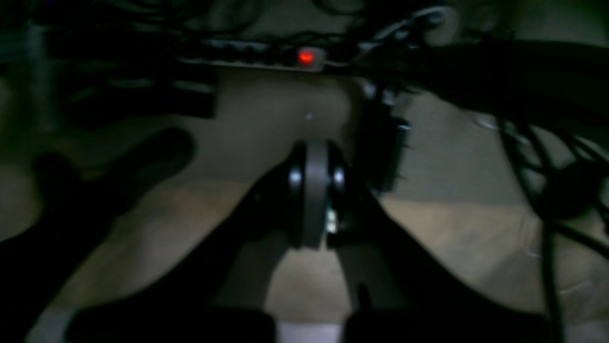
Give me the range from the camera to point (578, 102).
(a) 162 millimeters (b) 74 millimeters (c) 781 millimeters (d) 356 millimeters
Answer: (a) 162 millimeters
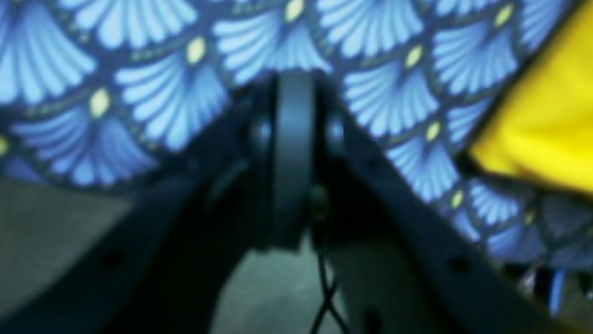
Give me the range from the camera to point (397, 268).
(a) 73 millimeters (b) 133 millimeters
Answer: (a) 73 millimeters
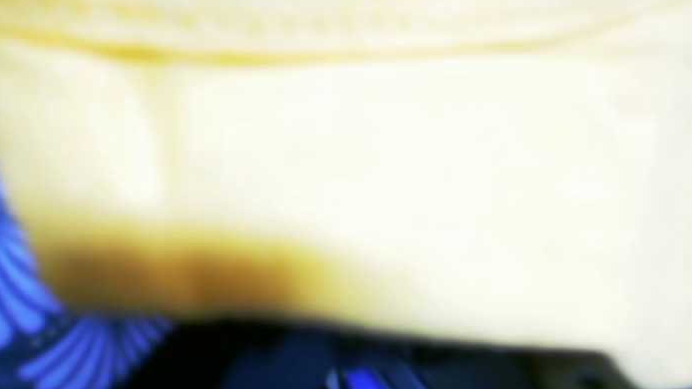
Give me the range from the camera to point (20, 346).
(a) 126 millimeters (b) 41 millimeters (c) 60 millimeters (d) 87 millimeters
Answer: (d) 87 millimeters
